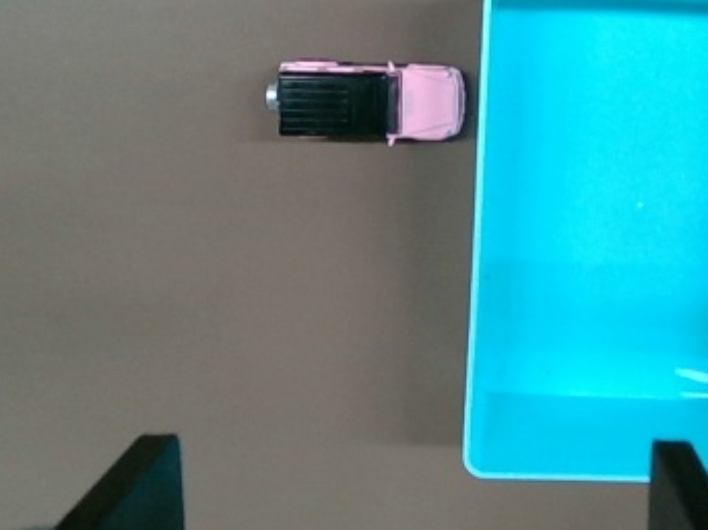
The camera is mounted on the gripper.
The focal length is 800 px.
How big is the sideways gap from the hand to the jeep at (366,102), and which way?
5.5 cm left

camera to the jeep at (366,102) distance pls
Approximately 50.8 cm

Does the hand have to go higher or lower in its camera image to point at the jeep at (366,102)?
Up

